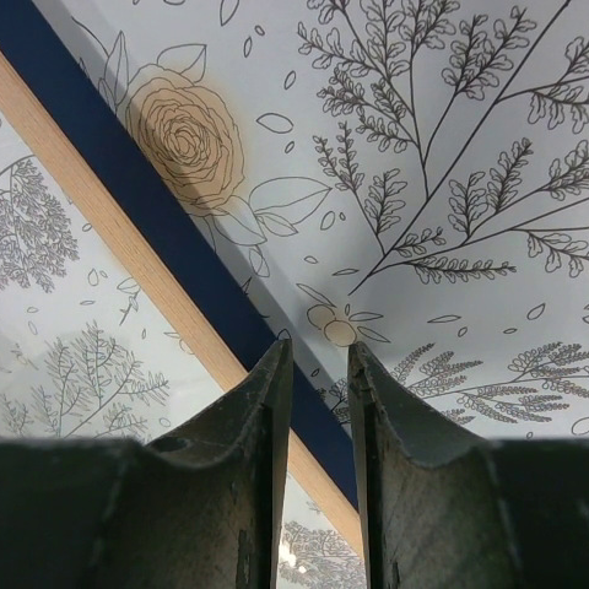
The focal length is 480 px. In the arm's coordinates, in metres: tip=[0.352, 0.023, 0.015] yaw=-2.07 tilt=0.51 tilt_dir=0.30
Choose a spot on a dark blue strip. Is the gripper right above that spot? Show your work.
Dark blue strip: pixel (17, 27)
Going straight down, the gripper lands at: (326, 341)
Error right in the picture ≈ -0.088 m
Error up in the picture ≈ 0.089 m
Picture right, in the arm's axes = (cos(yaw), sin(yaw)) = (cos(-2.07), sin(-2.07)) = (-0.479, -0.878)
Picture up, in the arm's axes = (-sin(yaw), cos(yaw)) = (0.878, -0.479)
Move = error right × picture right + error up × picture up = -0.088 × (-0.479, -0.878) + 0.089 × (0.878, -0.479) = (0.120, 0.035) m
Goal = tip + move = (0.352, 0.023) + (0.120, 0.035) = (0.472, 0.058) m
Distance to move = √(0.120² + 0.035²) = 0.125 m
Lined up (within 0.02 m)? 0.125 ≥ 0.02, so no
